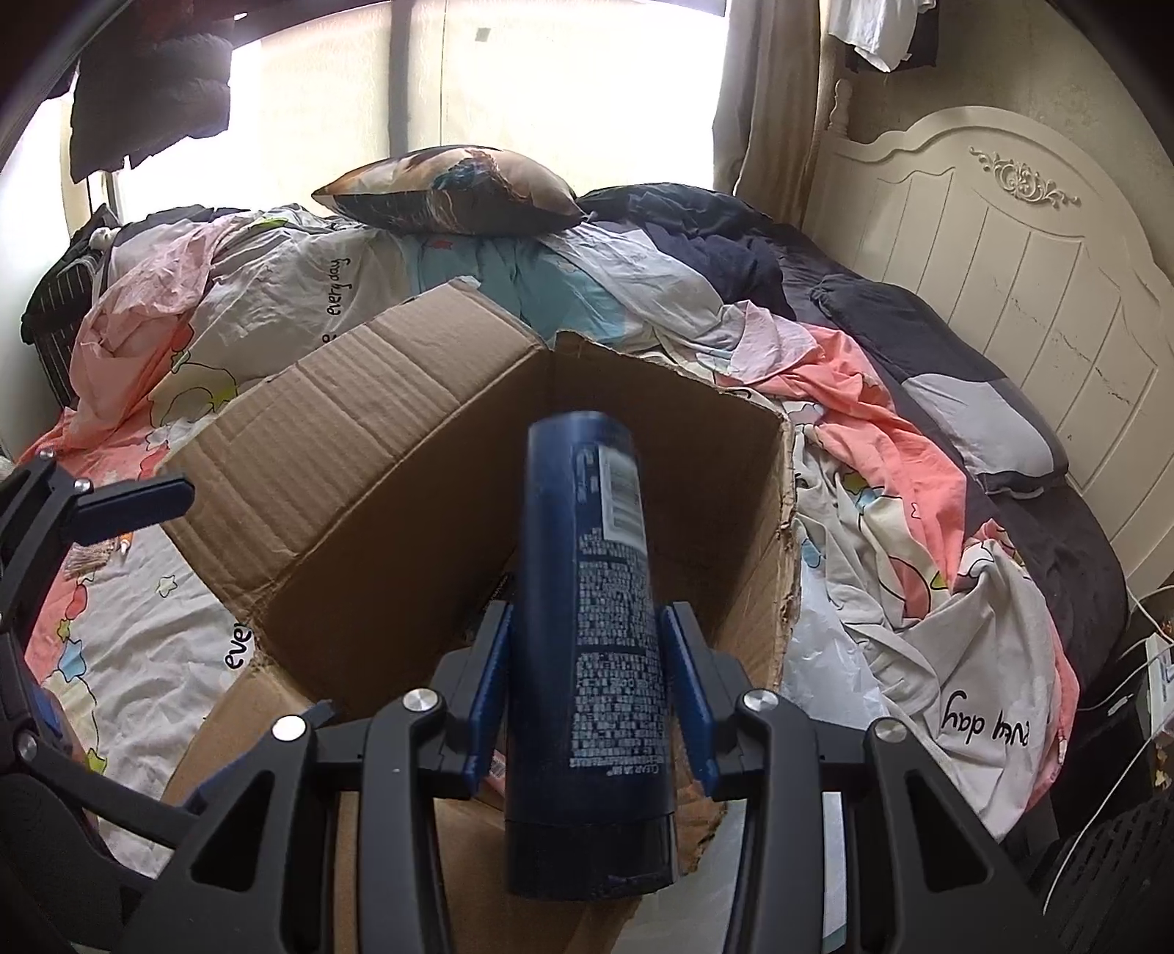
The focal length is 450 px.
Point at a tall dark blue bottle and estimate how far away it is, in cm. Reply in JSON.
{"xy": [588, 793], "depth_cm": 7.9}
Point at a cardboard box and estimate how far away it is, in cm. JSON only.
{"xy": [352, 521], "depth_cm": 16.8}
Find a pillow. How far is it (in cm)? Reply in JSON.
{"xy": [467, 190], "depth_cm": 49.2}
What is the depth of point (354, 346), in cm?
20.1
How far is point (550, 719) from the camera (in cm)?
8.8
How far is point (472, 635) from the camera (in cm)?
27.6
